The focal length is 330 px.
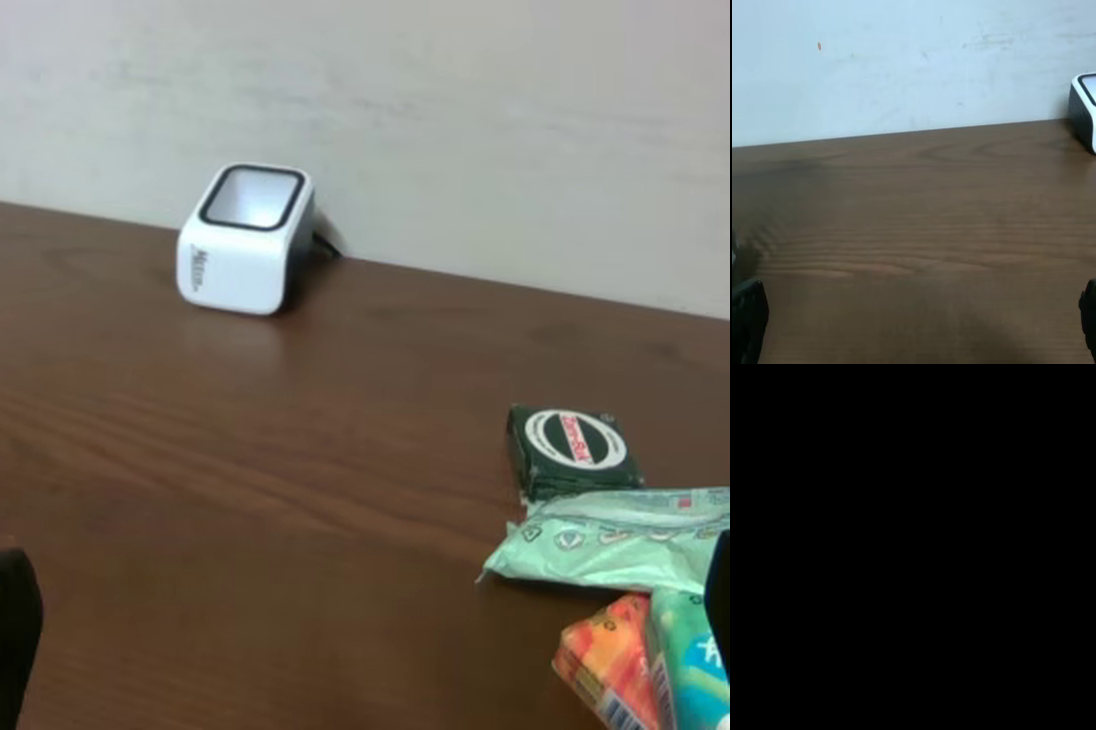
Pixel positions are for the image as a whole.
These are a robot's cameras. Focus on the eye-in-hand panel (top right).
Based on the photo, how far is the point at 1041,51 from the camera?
1.737ft

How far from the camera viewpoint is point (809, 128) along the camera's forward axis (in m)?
0.616

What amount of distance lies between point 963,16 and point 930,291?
16.53 inches

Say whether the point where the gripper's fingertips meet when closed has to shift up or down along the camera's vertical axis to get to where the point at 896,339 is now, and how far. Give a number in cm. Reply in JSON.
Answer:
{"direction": "down", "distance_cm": 9.3}

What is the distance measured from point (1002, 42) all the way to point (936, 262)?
0.382 metres

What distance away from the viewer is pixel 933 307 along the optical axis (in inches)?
11.23

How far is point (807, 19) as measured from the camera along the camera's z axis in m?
0.522

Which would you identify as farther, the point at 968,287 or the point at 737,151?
the point at 737,151

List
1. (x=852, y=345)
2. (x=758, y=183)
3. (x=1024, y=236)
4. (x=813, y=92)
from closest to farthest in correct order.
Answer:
(x=852, y=345)
(x=1024, y=236)
(x=758, y=183)
(x=813, y=92)

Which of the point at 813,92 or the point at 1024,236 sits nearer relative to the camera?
the point at 1024,236

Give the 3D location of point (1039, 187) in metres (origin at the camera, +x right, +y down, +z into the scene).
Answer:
(0.162, 0.007, 0.418)

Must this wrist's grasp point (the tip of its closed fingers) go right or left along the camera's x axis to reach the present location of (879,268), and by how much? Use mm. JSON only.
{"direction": "left", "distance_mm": 35}

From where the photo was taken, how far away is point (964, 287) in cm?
29.9

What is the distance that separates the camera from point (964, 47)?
532 millimetres

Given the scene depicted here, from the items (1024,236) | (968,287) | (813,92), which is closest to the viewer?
(968,287)

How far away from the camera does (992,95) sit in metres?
0.570

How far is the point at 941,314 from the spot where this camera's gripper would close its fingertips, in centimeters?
20.1

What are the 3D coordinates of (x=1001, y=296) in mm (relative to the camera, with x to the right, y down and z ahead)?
(77, 101, 286)

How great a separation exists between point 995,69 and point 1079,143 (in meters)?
0.181

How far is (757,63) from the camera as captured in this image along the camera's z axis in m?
0.560

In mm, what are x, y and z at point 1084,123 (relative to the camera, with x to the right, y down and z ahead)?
(250, -85, 474)

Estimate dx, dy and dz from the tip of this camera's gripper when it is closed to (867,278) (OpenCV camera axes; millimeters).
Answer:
(-47, 61, 228)

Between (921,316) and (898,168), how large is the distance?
10.39 inches

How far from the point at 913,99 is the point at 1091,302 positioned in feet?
1.725

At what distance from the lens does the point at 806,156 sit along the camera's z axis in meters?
0.576

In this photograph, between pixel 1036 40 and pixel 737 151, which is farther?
pixel 737 151

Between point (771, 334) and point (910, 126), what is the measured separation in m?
0.416
